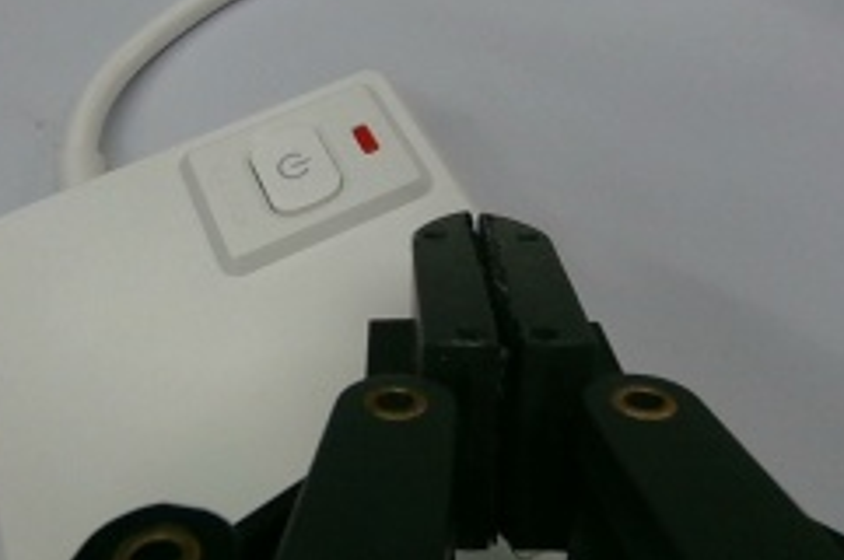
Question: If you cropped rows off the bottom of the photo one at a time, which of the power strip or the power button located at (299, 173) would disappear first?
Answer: the power strip

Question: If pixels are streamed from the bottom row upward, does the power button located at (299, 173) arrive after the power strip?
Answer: yes

